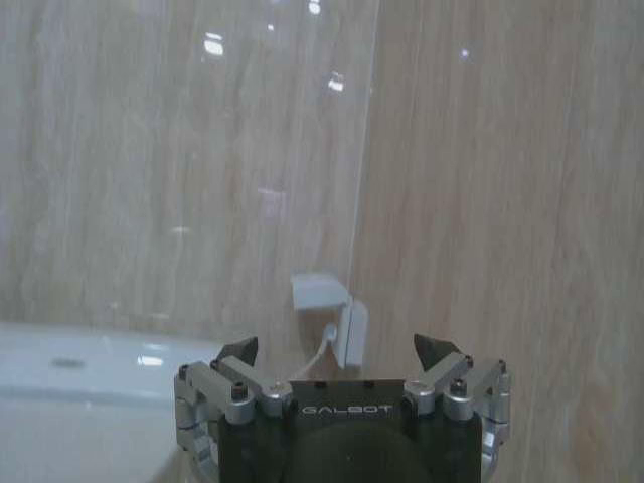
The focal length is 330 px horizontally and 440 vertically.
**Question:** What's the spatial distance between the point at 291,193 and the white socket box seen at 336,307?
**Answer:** Approximately 221 mm

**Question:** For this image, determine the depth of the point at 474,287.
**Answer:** Approximately 355 mm

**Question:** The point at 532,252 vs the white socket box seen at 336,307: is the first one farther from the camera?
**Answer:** Nope

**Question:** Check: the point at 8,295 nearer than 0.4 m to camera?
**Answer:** Nope

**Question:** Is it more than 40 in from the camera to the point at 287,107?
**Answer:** Nope

